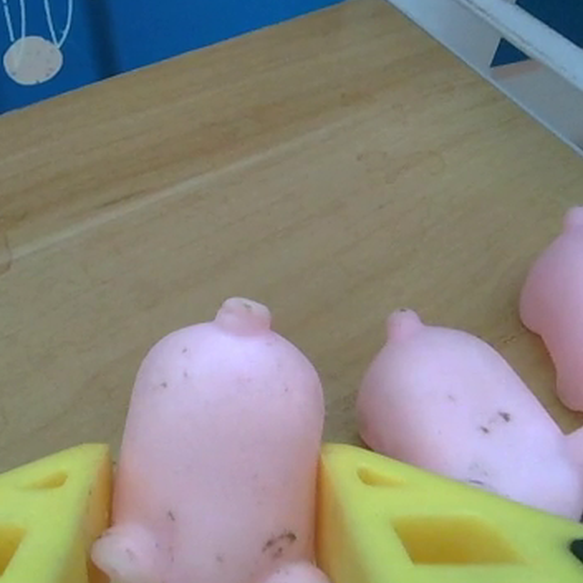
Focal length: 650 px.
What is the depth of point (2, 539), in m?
0.072
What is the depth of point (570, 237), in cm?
13.4
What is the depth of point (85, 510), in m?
0.075
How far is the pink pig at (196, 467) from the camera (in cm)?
8.7
